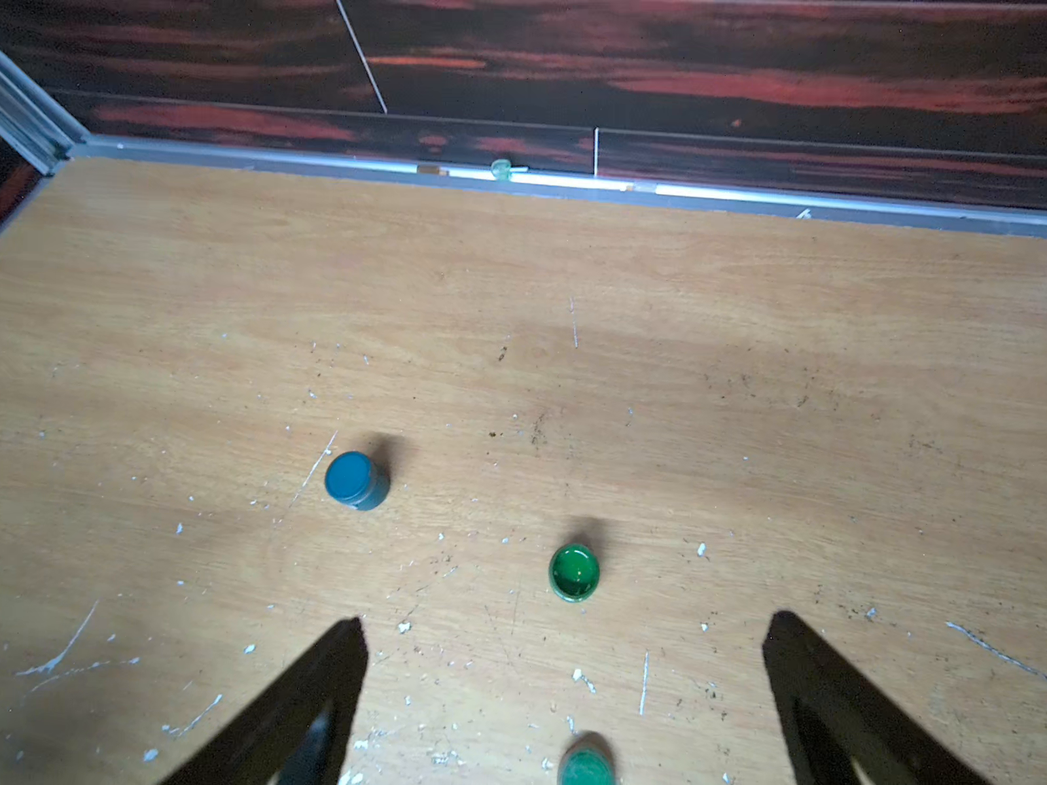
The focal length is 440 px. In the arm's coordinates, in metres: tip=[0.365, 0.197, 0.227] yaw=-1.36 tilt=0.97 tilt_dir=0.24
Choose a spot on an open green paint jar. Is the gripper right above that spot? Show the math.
Open green paint jar: pixel (574, 573)
Going straight down, the gripper lands at: (571, 645)
Gap right in the picture ≈ 0.003 m
Gap up in the picture ≈ 0.038 m
Picture right, in the arm's axes = (cos(yaw), sin(yaw)) = (cos(-1.36), sin(-1.36)) = (0.209, -0.978)
Picture up, in the arm's axes = (-sin(yaw), cos(yaw)) = (0.978, 0.209)
Move = gap right * picture right + gap up * picture up = 0.003 * (0.209, -0.978) + 0.038 * (0.978, 0.209) = (0.038, 0.005) m
New position = tip + move = (0.365, 0.197) + (0.038, 0.005) = (0.403, 0.202) m
Distance to move = sqrt(0.038^2 + 0.005^2) = 0.038 m
Lined up (within 0.02 m)? 0.038 >= 0.02, so no
